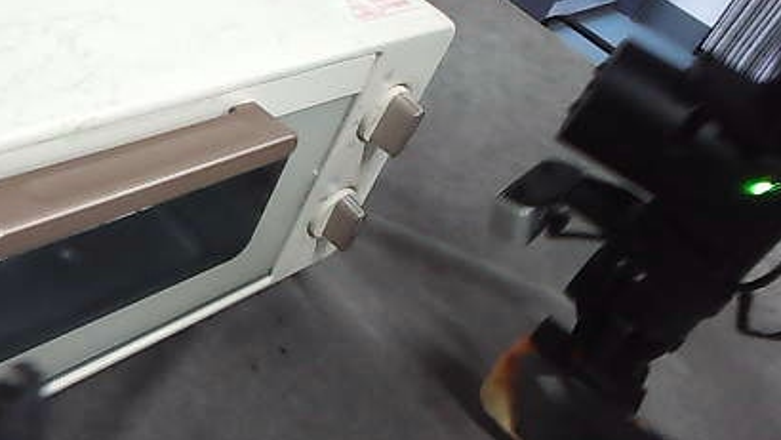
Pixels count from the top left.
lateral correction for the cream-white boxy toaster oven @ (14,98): left
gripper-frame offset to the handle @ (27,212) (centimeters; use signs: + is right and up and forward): [-7.8, -3.2, 13.9]
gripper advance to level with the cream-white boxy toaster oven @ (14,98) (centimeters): 17.0
